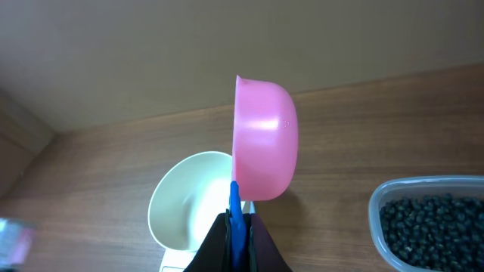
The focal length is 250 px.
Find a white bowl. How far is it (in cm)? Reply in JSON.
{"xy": [189, 201], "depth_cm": 44.3}
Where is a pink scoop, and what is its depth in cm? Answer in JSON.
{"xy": [265, 148], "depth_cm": 11.1}
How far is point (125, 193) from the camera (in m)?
0.581
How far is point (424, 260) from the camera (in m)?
0.267
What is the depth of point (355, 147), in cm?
45.1
